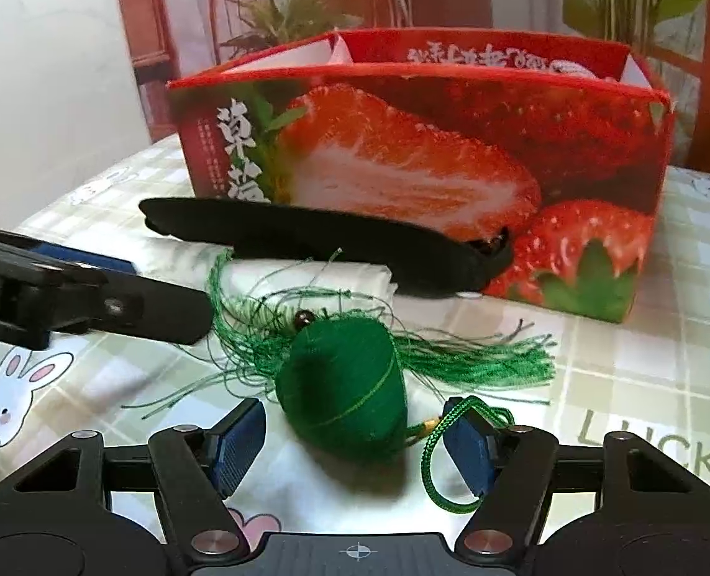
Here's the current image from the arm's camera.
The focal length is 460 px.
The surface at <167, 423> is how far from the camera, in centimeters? 20.8 centimeters
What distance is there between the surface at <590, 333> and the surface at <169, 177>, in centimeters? 45.1 centimeters
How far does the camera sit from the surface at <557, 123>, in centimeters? 18.2 centimeters
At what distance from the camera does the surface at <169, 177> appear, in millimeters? 486 millimeters
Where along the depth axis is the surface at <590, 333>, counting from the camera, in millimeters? 223 millimeters
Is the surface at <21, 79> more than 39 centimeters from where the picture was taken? Yes
